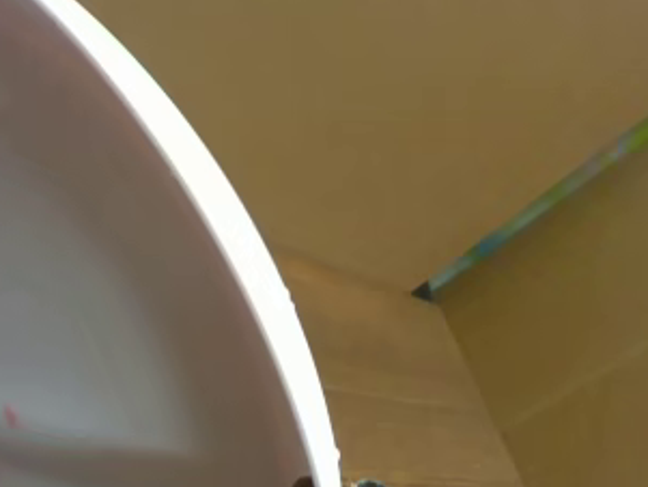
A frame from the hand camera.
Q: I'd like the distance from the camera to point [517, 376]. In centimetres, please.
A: Estimated at 82.0 cm.
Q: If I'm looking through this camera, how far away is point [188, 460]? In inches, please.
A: Point [188, 460] sits about 4.5 in away.
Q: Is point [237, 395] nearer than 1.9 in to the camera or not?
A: no
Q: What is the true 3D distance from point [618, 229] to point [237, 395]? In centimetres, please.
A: Best guess: 76.0 cm.
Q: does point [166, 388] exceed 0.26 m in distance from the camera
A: no
